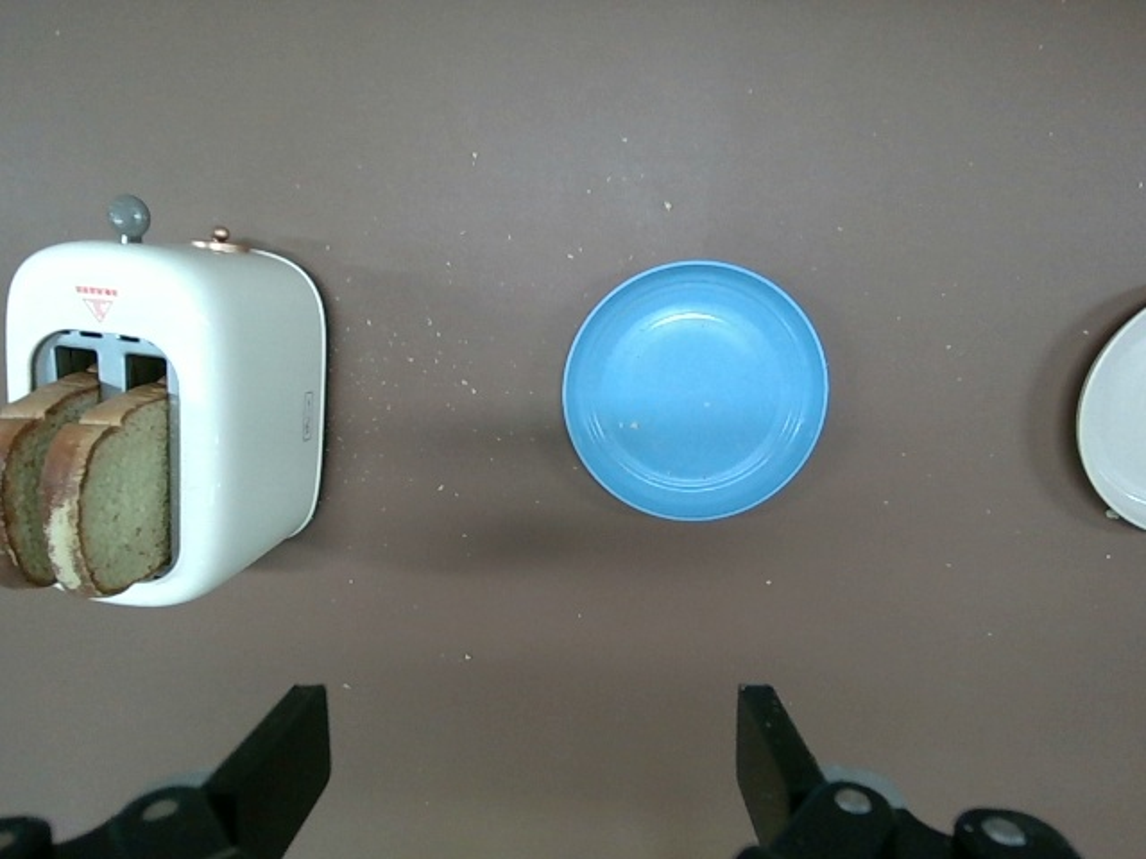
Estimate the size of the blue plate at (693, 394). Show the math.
Real size ≈ 19.8 cm
Edge pixels: (602, 484), (788, 298)
Apparent size = √((788 − 602)² + (484 − 298)²) = 263 px
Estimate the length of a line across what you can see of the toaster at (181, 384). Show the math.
Real size ≈ 21.7 cm
Edge pixels: (119, 243), (257, 558)
Apparent size = √((257 − 119)² + (558 − 243)²) = 344 px
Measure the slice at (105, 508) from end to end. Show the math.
Real size ≈ 10.3 cm
Edge pixels: (103, 402), (108, 594)
Apparent size = √((108 − 103)² + (594 − 402)²) = 192 px
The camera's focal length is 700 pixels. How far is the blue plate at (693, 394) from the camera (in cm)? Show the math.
Distance = focal length × real size ÷ apparent size = 700 × 19.8 ÷ 263 = 52.7 cm
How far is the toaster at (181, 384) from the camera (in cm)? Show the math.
Distance = focal length × real size ÷ apparent size = 700 × 21.7 ÷ 344 = 44.2 cm
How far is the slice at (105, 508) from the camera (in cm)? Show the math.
Distance = focal length × real size ÷ apparent size = 700 × 10.3 ÷ 192 = 37.6 cm
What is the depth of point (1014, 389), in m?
0.536
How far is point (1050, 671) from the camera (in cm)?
58.5
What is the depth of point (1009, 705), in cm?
59.3
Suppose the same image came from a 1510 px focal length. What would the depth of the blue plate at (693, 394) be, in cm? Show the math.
Distance = focal length × real size ÷ apparent size = 1510 × 19.8 ÷ 263 = 113.7 cm
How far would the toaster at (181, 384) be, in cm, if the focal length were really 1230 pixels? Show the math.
Distance = focal length × real size ÷ apparent size = 1230 × 21.7 ÷ 344 = 77.6 cm
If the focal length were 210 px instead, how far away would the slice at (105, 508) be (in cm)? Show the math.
Distance = focal length × real size ÷ apparent size = 210 × 10.3 ÷ 192 = 11.3 cm
